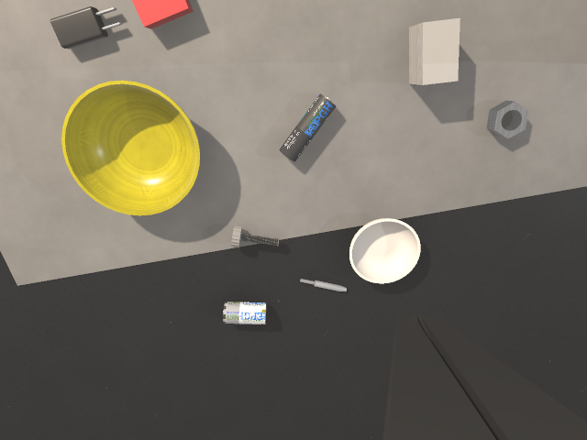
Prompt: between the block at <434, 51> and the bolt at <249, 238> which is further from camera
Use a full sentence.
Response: When the block at <434, 51> and the bolt at <249, 238> are compared by camera distance, the farther is the bolt.

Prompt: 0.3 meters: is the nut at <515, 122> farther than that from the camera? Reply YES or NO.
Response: YES

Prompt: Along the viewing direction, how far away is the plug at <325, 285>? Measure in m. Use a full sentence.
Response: The distance between the camera and the plug at <325, 285> comes out to 0.473 meters.

